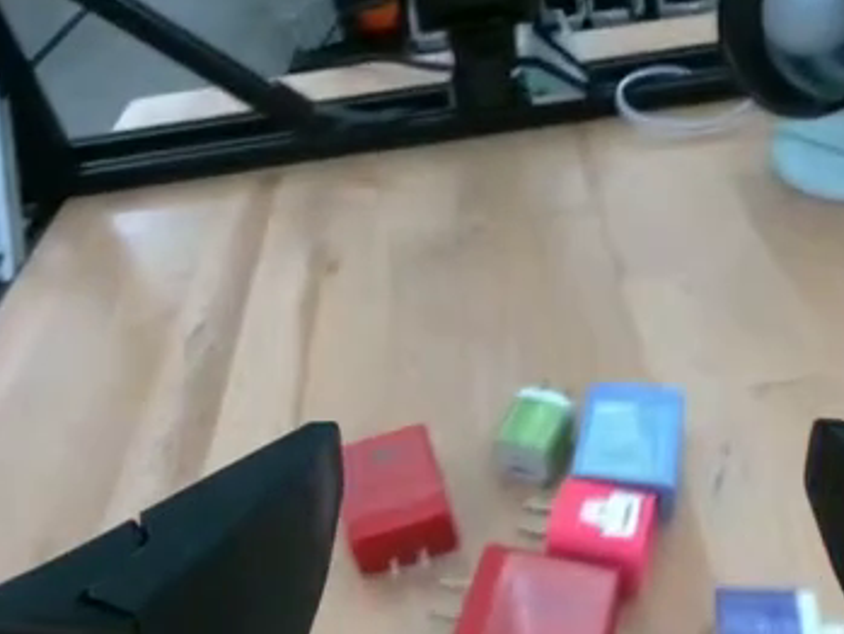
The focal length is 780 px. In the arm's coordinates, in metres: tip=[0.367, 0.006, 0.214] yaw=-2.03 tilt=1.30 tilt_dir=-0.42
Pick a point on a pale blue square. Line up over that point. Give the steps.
Pale blue square: pixel (632, 436)
Where the gripper would land: below the picture
Offset right in the picture ~ 0.024 m
Offset up in the picture ~ 0.167 m
Picture right, in the arm's axes = (cos(yaw), sin(yaw)) = (cos(-2.03), sin(-2.03)) = (-0.443, -0.896)
Picture up, in the arm's axes = (-sin(yaw), cos(yaw)) = (0.896, -0.443)
Move = offset right * picture right + offset up * picture up = 0.024 * (-0.443, -0.896) + 0.167 * (0.896, -0.443) = (0.139, -0.095) m
New position = tip + move = (0.367, 0.006) + (0.139, -0.095) = (0.506, -0.089) m
Length of the move = sqrt(0.139**2 + (-0.095)**2) = 0.168 m
Already lined up (within 0.02 m)? 0.168 >= 0.02, so no
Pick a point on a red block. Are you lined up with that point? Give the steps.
Red block: pixel (397, 492)
Where the gripper would land: below the picture
Offset right in the picture ~ -0.079 m
Offset up in the picture ~ 0.147 m
Picture right, in the arm's axes = (cos(yaw), sin(yaw)) = (cos(-2.03), sin(-2.03)) = (-0.443, -0.896)
Picture up, in the arm's axes = (-sin(yaw), cos(yaw)) = (0.896, -0.443)
Move = offset right * picture right + offset up * picture up = -0.079 * (-0.443, -0.896) + 0.147 * (0.896, -0.443) = (0.167, 0.006) m
New position = tip + move = (0.367, 0.006) + (0.167, 0.006) = (0.534, 0.012) m
Length of the move = sqrt(0.167**2 + 0.006**2) = 0.167 m
Lined up (within 0.02 m)? 0.167 >= 0.02, so no
